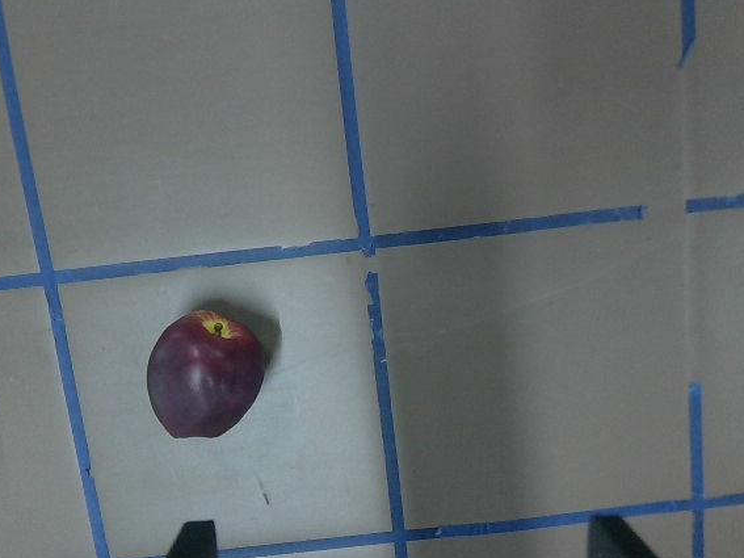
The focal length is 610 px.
How far in front of the tool tip does the maroon apple located at <206, 368> sit along the gripper's pointing direction, ignoring sideways offset? Give it in inches. Tell me briefly.
Answer:
Approx. 9.3 in.
pointing line of jaws within 2 in of the maroon apple located at <206, 368>
Answer:
No.
